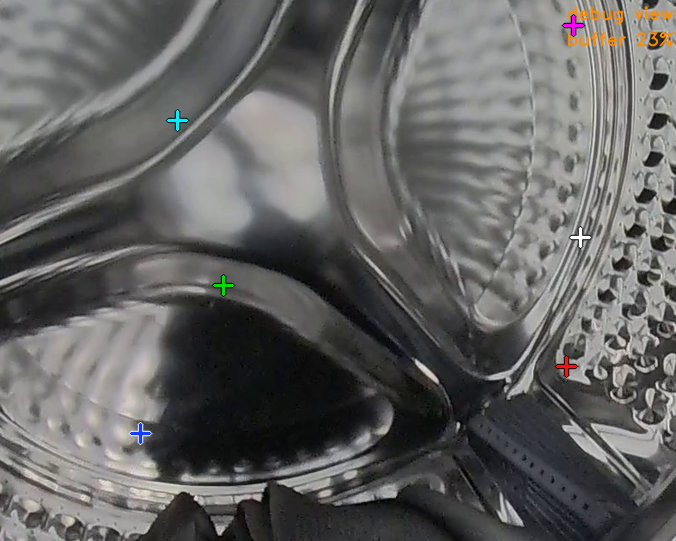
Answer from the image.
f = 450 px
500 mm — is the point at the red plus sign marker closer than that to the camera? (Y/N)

Y.

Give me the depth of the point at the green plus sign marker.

265 mm.

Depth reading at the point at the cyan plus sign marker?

223 mm.

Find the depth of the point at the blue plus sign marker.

309 mm.

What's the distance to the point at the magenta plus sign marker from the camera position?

290 mm.

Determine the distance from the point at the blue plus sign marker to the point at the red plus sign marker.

325 mm.

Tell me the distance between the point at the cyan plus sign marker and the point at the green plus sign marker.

90 mm.

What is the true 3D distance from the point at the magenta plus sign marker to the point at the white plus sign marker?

167 mm.

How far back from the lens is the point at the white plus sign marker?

335 mm.

